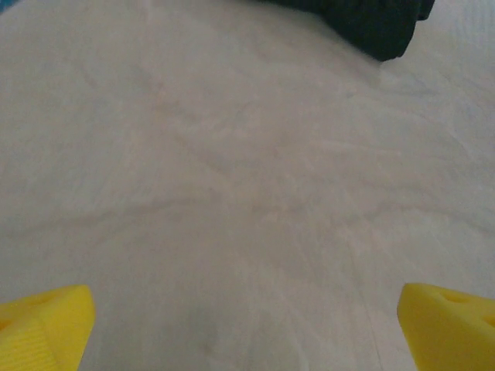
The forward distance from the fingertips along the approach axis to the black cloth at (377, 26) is 21.3 centimeters.
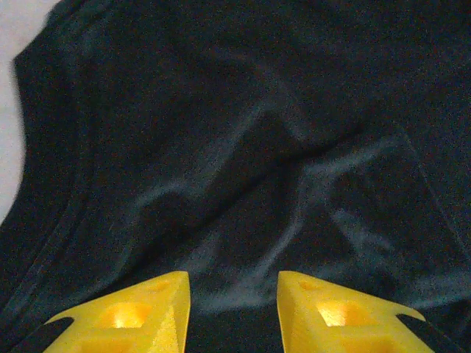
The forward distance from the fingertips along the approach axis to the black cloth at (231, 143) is 5.1 centimeters.
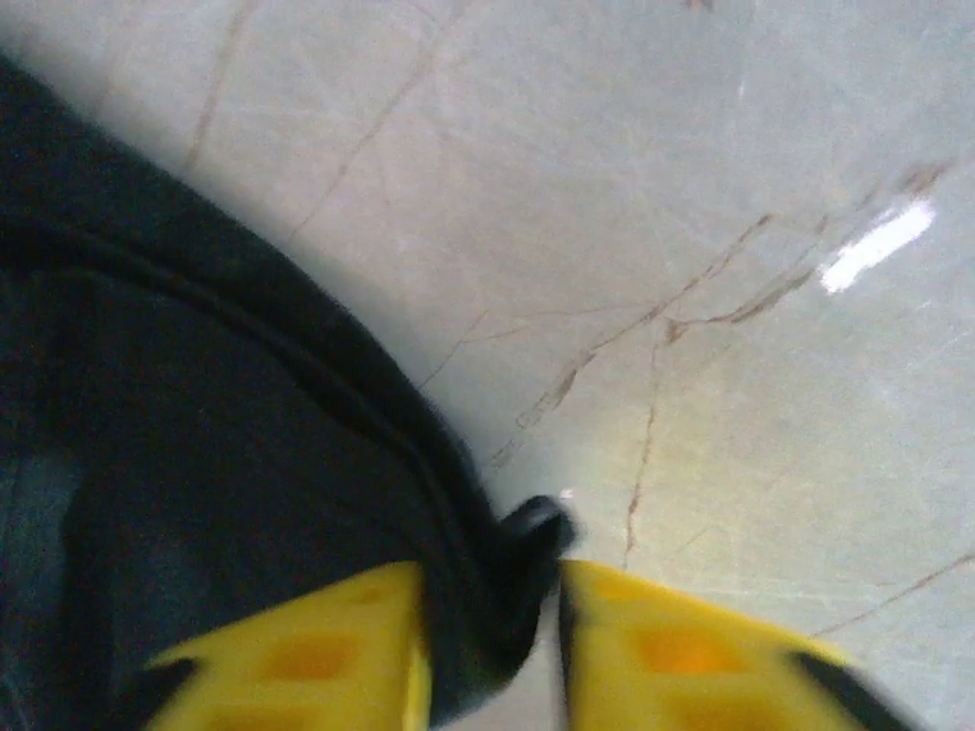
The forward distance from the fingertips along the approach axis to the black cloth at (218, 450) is 2.1 centimeters.
